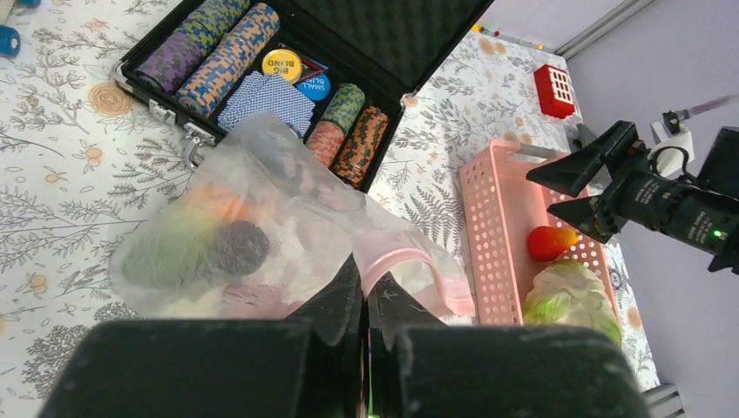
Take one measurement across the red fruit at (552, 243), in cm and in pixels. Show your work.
Real span ≈ 5.2 cm
Edges: (552, 226), (552, 259)
Apparent span = 259 - 226 = 33 px
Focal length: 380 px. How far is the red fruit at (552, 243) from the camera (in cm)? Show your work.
Distance = focal length · real span / apparent span = 380 · 5.2 / 33 = 59.9 cm
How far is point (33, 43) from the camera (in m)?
0.380
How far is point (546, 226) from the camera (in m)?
0.602
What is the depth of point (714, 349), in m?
0.656
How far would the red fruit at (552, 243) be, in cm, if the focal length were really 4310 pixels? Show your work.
Distance = focal length · real span / apparent span = 4310 · 5.2 / 33 = 679.2 cm
